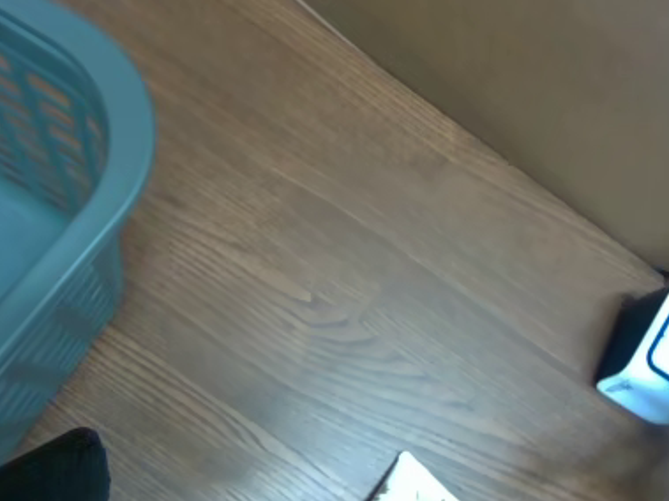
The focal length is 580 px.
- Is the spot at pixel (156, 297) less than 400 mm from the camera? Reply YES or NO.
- NO
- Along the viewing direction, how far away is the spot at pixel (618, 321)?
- 591 mm
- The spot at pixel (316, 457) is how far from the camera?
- 502 mm
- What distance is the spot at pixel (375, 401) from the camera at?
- 526 mm
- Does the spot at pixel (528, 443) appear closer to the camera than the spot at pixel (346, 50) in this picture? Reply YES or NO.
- YES
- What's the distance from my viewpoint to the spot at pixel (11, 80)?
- 319 mm
